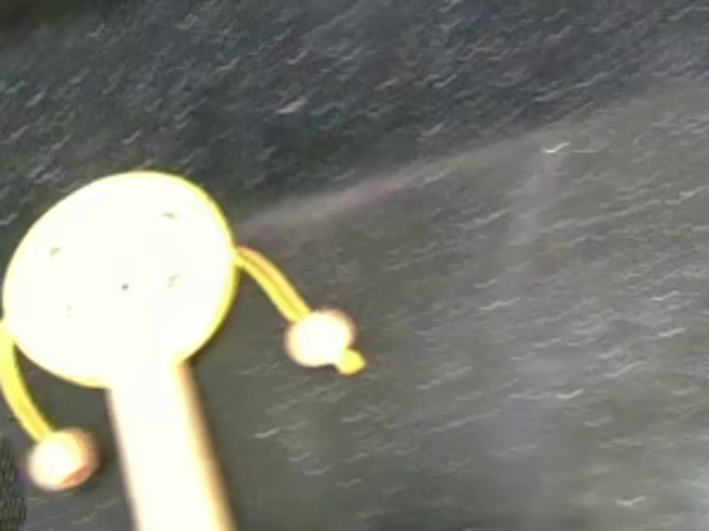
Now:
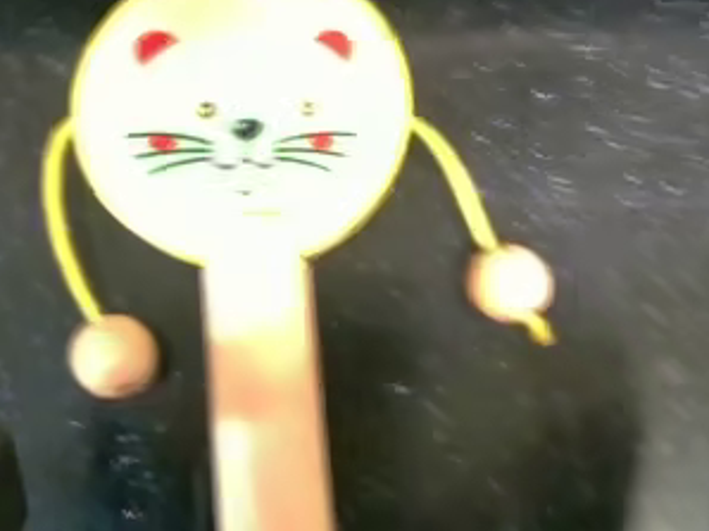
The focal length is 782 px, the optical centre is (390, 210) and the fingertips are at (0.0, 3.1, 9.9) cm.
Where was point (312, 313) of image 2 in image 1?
[193, 393]
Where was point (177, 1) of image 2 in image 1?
[64, 217]
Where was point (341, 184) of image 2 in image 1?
[195, 302]
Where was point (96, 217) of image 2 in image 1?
[34, 376]
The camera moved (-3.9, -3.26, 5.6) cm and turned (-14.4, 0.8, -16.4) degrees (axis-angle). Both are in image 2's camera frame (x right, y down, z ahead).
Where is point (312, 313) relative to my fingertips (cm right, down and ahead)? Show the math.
Same point in image 1: (193, 393)
Lens distortion: small
Corrected for the turn = (193, 393) rotated by (14.4, -0.8, 16.4) degrees = (170, 133)
Shift in y = 133 − 313 = -180 px
Pixels from centre = 133 − 210 = -77 px
Depth = (focal length × move down − pixels from centre × move ahead) / shift = (782 × (-3.26) − (-77) × 5.6) / (-180) = (-2549.32 − (-431.2)) / (-180) = -2118.12 / (-180) = 11.8 cm
Right of the camera = (x − centre x) × depth / focal length = (312 − 390) × 11.8 / 782 = -1.2 cm
Down from the camera = (y − centre y) × depth / focal length = (313 − 210) × 11.8 / 782 = 1.6 cm
Offset = (right, down, depth) − fingertips = (-1.2, 1.6, 11.8) − (0.0, 3.1, 9.9) = (-1.2, -1.5, 1.9) cm
Is that point where the fingertips would close? no
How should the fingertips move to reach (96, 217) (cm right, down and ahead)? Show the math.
Same point in image 1: (34, 376)
Lens distortion: small
Corrected for the turn = (34, 376) rotated by (14.4, -0.8, 16.4) degrees = (18, 72)
Shift in y = 72 − 217 = -145 px
Pixels from centre = 72 − 210 = -138 px
Depth = (focal length × move down − pixels from centre × move ahead) / shift = (782 × (-3.26) − (-138) × 5.6) / (-145) = (-2549.32 − (-772.8)) / (-145) = -1776.52 / (-145) = 12.3 cm
Right of the camera = (x − centre x) × depth / focal length = (96 − 390) × 12.3 / 782 = -4.6 cm
Down from the camera = (y − centre y) × depth / focal length = (217 − 210) × 12.3 / 782 = 0.1 cm
Offset = (right, down, depth) − fingertips = (-4.6, 0.1, 12.3) − (0.0, 3.1, 9.9) = (-4.6, -3.0, 2.4) cm
Is that point where the fingertips would close? no
